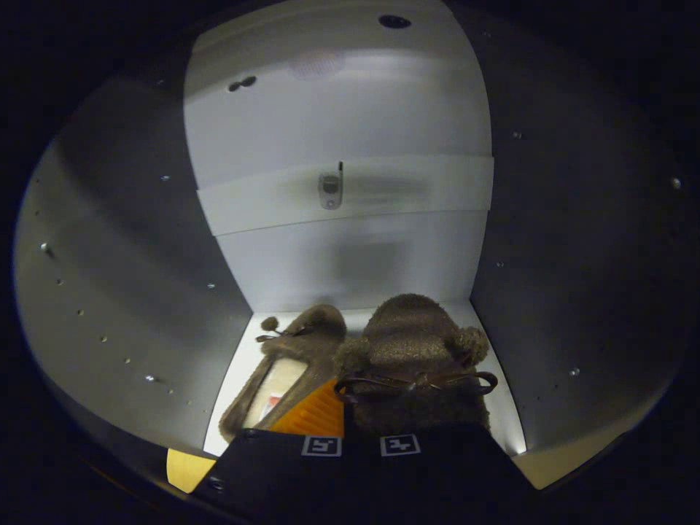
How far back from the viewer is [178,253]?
0.218 meters

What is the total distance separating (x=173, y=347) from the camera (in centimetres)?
18.2

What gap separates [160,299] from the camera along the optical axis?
18.0cm

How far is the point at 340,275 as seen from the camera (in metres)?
0.307

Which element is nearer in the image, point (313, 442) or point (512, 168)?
point (313, 442)

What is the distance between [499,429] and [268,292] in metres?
0.358

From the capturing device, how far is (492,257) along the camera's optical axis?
9.29 inches

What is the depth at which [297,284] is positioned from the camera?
12.65 inches

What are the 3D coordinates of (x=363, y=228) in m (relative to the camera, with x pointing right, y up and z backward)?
(0.015, 0.044, -0.264)

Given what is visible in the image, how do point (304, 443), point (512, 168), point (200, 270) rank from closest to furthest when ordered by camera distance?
point (304, 443) → point (512, 168) → point (200, 270)

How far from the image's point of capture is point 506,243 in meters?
0.200

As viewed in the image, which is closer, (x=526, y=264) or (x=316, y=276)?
(x=526, y=264)

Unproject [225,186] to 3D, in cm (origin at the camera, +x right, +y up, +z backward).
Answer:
(-14.4, 10.2, -23.7)

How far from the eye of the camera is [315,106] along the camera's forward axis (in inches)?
7.22

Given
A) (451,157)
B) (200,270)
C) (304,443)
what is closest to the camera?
(304,443)

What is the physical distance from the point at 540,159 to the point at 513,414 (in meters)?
0.270

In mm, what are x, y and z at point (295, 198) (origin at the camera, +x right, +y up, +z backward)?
(-59, 79, -246)

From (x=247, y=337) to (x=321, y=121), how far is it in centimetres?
33.0

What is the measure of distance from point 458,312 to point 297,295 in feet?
0.755

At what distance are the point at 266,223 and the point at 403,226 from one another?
158mm

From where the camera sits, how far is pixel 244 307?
1.130ft

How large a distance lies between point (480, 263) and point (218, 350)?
0.359 m
